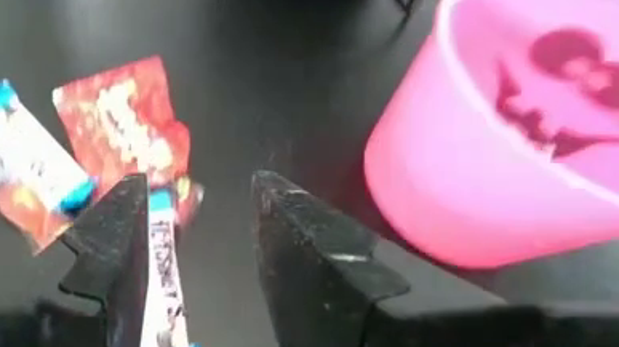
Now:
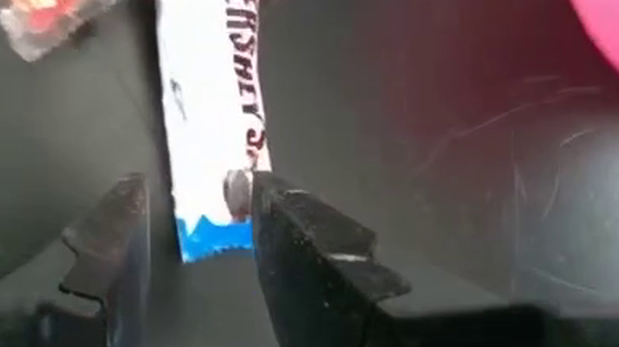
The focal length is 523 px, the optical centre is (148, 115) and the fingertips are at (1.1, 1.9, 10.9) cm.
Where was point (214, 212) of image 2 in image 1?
out of view
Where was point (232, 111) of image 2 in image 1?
[158, 296]
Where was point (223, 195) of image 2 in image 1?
[156, 345]
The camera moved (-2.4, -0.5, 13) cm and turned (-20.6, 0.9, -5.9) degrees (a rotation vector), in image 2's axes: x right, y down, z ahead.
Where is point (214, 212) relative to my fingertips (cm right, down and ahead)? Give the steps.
Same point in image 1: out of view, so can't triangulate
Depth ≈ 12.6 cm
Right of the camera = (x - centre x) · depth / focal length = (214 - 148) · 12.6 / 523 = 1.6 cm
Down from the camera = (y - centre y) · depth / focal length = (212 - 115) · 12.6 / 523 = 2.3 cm
From the fingertips = (right, down, depth) - fingertips = (1.6, 2.3, 12.6) - (1.1, 1.9, 10.9) = (0.5, 0.4, 1.7) cm
Between the fingers? maybe
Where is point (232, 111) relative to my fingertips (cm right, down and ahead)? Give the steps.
Same point in image 1: (158, 296)
Lens distortion: small
Without the rotation = (158, 296) rotated by (20.6, -0.9, 5.9) degrees = (141, 101)
Parallax in x = 141 - 232 = -91 px
Pixels from centre = 141 - 148 = -7 px
Depth = (focal length · move right - pixels from centre · move ahead) / parallax = (523 · (-2.4) - (-7) · 13) / (-91) = (-1255.2 - (-91)) / (-91) = -1164.2 / (-91) = 12.8 cm
Right of the camera = (x - centre x) · depth / focal length = (232 - 148) · 12.8 / 523 = 2.1 cm
Down from the camera = (y - centre y) · depth / focal length = (111 - 115) · 12.8 / 523 = -0.1 cm
From the fingertips = (right, down, depth) - fingertips = (2.1, -0.1, 12.8) - (1.1, 1.9, 10.9) = (1.0, -2.0, 1.9) cm
Between the fingers? no
